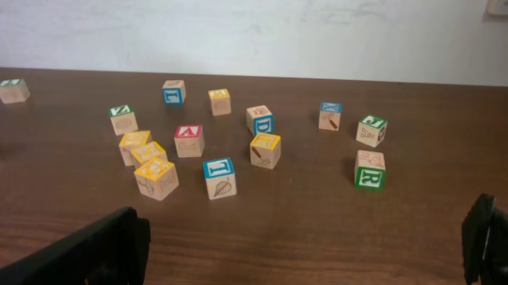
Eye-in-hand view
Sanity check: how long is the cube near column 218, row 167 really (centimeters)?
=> Around 4.2 cm, longest side.
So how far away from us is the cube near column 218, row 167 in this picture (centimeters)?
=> Maybe 32.9 cm.
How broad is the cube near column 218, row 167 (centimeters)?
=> Best guess: 2.9 cm.
